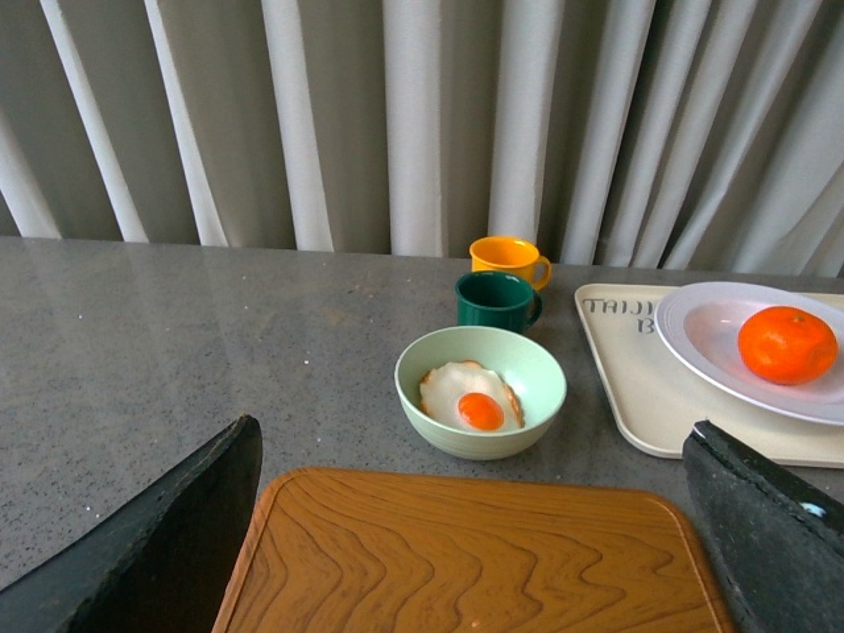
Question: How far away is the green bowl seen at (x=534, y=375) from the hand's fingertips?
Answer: 34.0 cm in a straight line.

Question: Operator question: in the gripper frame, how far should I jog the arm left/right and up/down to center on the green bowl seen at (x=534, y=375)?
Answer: Move 8.4 cm right and 18.2 cm down.

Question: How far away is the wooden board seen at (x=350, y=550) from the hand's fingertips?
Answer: 25.6 cm in a straight line.

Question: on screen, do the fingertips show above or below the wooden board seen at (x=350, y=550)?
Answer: The fingertips appear above the wooden board seen at (x=350, y=550) in the photo.

